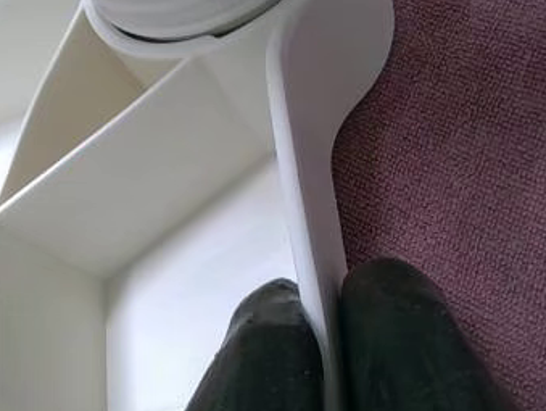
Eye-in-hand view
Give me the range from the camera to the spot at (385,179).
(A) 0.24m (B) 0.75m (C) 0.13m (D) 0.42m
C
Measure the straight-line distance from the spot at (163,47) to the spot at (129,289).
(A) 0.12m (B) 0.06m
B
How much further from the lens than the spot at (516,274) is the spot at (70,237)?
0.02m
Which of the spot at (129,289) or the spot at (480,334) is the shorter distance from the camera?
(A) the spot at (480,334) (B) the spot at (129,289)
A
